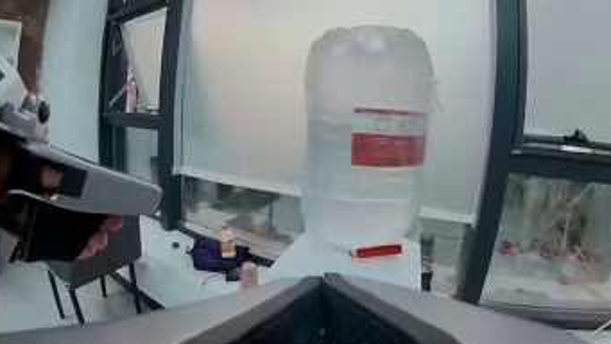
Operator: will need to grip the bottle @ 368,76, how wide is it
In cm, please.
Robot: 21.7
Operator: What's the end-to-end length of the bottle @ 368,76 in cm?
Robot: 40.2
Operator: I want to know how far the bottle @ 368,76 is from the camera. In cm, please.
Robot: 45.2
